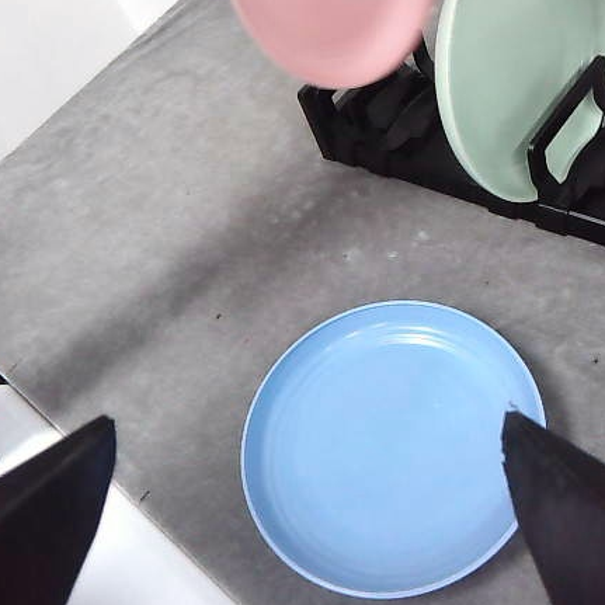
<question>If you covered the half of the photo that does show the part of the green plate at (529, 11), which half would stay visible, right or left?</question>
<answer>left</answer>
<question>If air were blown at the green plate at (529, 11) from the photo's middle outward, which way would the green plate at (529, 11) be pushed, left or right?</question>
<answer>right</answer>
